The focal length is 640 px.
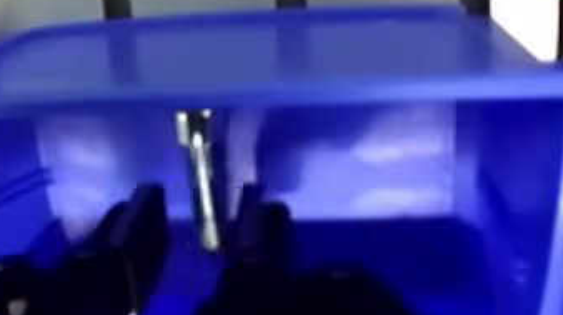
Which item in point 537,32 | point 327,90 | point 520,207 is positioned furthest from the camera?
point 537,32

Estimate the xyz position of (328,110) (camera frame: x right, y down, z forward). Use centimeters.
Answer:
(1.3, -1.3, 18.1)

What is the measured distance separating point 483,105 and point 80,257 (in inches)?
4.33

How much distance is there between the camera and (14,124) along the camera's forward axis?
0.183 m

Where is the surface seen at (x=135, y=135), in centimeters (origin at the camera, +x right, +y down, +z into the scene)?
(-4.4, -0.6, 18.9)

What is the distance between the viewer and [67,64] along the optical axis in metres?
0.132

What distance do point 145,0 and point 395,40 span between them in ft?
0.252

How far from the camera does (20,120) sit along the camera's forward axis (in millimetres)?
185

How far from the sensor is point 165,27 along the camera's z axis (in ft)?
0.537

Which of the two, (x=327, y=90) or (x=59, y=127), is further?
(x=59, y=127)

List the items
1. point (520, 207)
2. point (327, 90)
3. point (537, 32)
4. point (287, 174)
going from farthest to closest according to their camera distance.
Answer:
point (287, 174) > point (537, 32) > point (520, 207) > point (327, 90)

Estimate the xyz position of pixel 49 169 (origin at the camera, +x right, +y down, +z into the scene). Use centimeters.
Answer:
(-7.4, 0.4, 19.5)

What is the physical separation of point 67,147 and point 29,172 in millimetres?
15

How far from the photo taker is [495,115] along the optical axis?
157 mm

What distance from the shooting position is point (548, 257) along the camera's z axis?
0.383 ft

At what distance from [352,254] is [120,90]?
0.106 metres

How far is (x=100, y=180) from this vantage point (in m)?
0.195

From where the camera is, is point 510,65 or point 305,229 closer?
point 510,65

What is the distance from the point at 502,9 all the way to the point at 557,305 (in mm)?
85

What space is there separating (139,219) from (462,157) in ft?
0.303

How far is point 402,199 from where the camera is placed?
189mm

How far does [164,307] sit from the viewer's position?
198mm

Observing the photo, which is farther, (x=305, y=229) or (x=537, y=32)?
(x=305, y=229)
